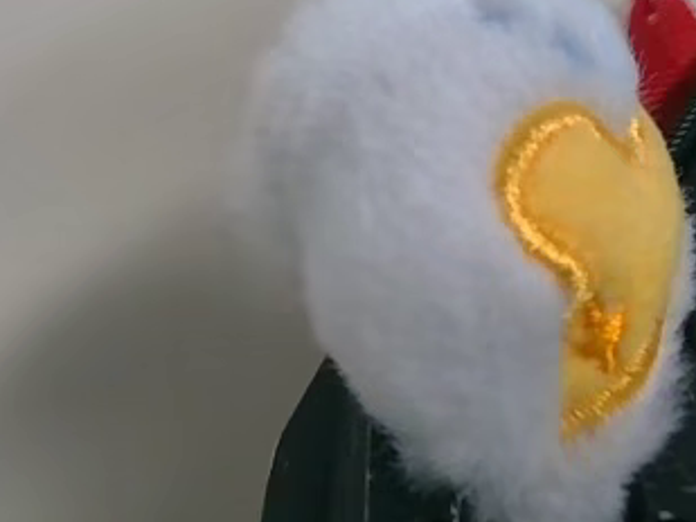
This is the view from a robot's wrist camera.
Input: How far off is the white plush charm at <471, 275> from whoever took this picture, in inches? Answer in JSON.
Output: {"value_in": 2.3}
Input: From the camera, how far is pixel <521, 205>, in inches? Answer in JSON.
Output: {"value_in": 2.3}
Input: Between pixel <314, 174> and the white plush charm at <471, 275>, how far is it, in inches? Answer in JSON.
Output: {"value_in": 0.5}
Input: Please report the distance between the lens and pixel <314, 174>. Answer in inches. Answer in JSON.
Output: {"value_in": 2.5}
Input: Pixel <681, 482> is how far from the camera, in inches? Answer in JSON.
Output: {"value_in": 2.4}
Input: Estimate depth: pixel <681, 280>. Answer in inches. Answer in JSON.
Output: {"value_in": 2.7}
Input: What's the distance to pixel <361, 374> from the camera position, in inches? Answer in JSON.
Output: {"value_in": 2.5}
Input: What distance is there between pixel <361, 374> and pixel <521, 205>, in inches? Answer in JSON.
Output: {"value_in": 0.6}
